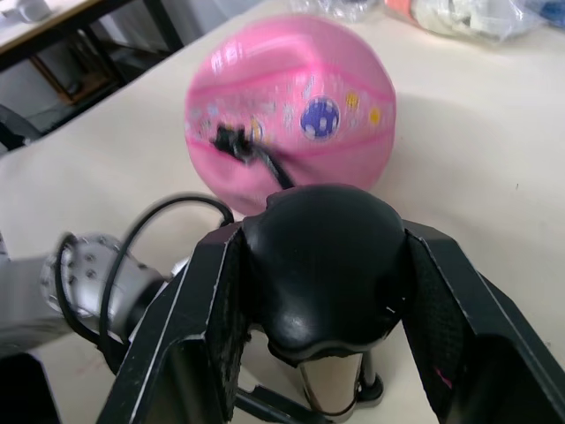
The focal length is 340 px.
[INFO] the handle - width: 0.03 m
